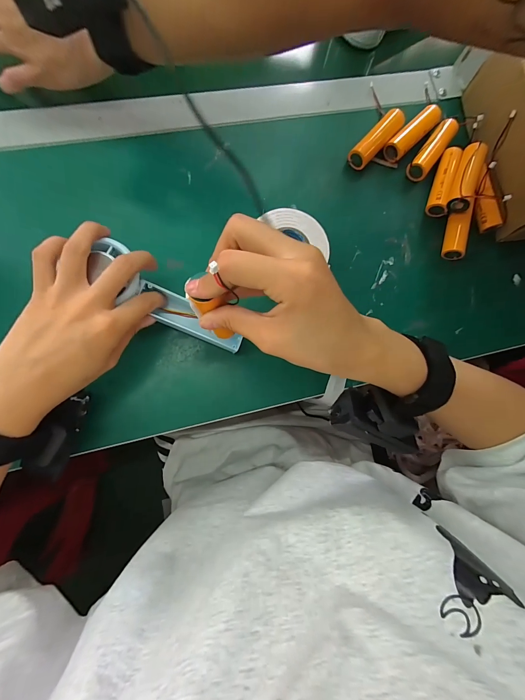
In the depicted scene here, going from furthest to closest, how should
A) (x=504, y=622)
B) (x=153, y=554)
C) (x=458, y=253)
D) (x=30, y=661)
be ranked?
(x=458, y=253) > (x=153, y=554) > (x=30, y=661) > (x=504, y=622)

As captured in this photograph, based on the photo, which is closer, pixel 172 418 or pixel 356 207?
pixel 172 418

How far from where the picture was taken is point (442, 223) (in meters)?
0.328

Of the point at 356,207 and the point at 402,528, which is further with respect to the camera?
the point at 356,207

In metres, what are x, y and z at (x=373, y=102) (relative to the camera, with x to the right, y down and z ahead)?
(0.126, -0.282, 0.340)

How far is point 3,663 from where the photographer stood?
0.180 m

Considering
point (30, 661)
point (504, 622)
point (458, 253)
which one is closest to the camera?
point (504, 622)

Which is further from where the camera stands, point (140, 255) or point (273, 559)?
point (140, 255)

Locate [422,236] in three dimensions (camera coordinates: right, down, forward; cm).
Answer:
(17.6, -12.5, 32.9)

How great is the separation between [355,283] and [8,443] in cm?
32.1

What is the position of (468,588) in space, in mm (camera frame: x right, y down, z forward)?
(115, 133, 166)

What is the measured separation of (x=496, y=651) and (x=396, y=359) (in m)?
0.154

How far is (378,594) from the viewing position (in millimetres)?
184

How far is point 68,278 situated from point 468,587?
12.33 inches

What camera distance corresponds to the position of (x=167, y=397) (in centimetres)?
28.8

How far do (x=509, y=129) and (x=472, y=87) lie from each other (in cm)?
8.1

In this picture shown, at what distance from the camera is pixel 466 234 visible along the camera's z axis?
1.032ft

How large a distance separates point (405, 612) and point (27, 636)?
0.800ft

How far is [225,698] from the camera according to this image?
0.147m

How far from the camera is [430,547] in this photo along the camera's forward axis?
188 mm

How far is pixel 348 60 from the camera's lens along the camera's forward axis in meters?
0.370

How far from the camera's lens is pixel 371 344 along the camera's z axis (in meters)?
0.188

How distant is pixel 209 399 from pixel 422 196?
0.322m
